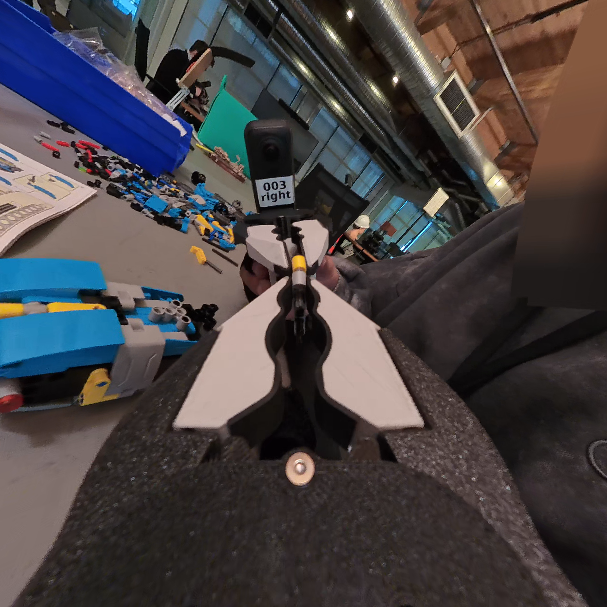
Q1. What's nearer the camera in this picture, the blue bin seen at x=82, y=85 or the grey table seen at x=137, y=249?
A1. The grey table.

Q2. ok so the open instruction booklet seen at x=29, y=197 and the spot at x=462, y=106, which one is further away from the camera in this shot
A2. The spot at x=462, y=106.

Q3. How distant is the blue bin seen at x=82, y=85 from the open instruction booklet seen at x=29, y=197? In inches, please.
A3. 12.1 inches.

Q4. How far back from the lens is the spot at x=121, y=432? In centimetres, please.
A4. 6.1 centimetres.

